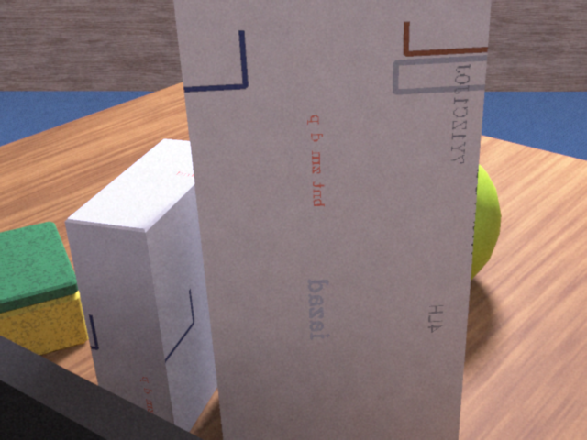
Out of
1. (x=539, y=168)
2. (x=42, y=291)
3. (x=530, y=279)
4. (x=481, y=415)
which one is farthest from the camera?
(x=539, y=168)

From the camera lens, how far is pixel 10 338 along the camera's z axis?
31.1 centimetres

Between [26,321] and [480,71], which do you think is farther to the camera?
[26,321]

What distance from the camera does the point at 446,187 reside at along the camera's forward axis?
0.198 metres

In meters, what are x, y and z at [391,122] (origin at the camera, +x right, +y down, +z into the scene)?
(0.024, -0.024, 0.189)

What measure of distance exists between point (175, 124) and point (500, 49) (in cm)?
215.9

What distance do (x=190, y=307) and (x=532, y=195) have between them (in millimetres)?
237

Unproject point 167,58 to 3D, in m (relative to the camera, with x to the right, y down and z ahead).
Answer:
(-0.430, -0.552, 2.676)

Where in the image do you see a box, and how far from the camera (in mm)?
[147, 286], 240 mm

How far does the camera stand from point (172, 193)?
9.88 inches

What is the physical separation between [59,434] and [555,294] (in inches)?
9.23

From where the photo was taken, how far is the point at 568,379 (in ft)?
0.970

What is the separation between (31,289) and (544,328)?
208 mm

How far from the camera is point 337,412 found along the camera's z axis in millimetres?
231

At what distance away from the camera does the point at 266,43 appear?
179mm

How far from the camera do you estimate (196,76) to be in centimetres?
18.2

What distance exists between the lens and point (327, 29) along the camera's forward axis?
0.178 m

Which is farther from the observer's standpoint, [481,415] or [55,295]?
[55,295]
